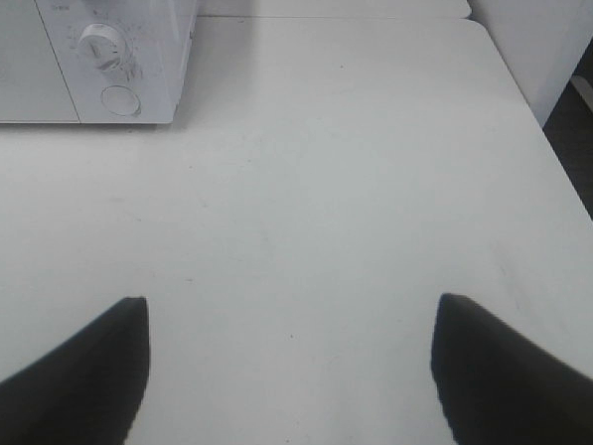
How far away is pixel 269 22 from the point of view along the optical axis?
2.199 ft

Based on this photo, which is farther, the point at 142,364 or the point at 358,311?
the point at 358,311

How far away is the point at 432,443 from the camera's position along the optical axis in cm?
33.5

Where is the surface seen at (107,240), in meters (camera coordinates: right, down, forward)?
(-0.163, 0.016, 0.430)

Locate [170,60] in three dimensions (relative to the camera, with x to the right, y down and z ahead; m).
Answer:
(-0.124, -0.160, 0.482)

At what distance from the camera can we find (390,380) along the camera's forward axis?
361 millimetres

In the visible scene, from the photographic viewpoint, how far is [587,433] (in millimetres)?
67

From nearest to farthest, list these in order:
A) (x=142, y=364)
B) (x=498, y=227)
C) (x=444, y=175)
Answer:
(x=142, y=364) < (x=498, y=227) < (x=444, y=175)

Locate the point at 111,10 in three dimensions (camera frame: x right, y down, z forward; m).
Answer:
(-0.153, -0.176, 0.407)

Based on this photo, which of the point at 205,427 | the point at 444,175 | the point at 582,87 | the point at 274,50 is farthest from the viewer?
the point at 582,87

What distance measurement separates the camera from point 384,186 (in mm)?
482

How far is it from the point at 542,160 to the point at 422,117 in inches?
5.11

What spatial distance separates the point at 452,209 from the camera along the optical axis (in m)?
0.467

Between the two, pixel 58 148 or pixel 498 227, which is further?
pixel 58 148

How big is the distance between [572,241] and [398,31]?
0.366 meters

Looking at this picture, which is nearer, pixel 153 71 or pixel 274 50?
pixel 153 71

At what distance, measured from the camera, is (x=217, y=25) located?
0.661 metres

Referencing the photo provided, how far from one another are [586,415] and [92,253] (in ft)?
1.344

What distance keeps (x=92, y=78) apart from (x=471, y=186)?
375 millimetres

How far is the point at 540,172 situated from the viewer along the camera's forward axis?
503 millimetres

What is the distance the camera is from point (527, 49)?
57.7cm

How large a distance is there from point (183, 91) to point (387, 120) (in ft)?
0.773

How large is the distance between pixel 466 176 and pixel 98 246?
13.84 inches
